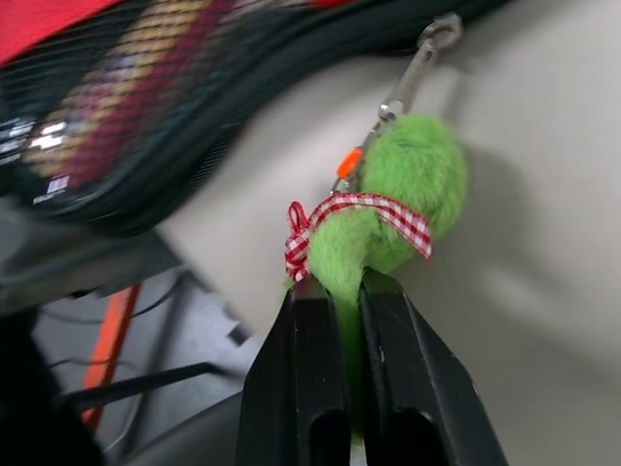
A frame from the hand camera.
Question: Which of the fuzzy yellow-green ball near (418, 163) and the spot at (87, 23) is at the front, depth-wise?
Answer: the fuzzy yellow-green ball near (418, 163)

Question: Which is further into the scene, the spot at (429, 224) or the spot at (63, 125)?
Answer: the spot at (63, 125)

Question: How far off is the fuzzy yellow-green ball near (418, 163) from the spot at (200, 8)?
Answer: 4.0 in

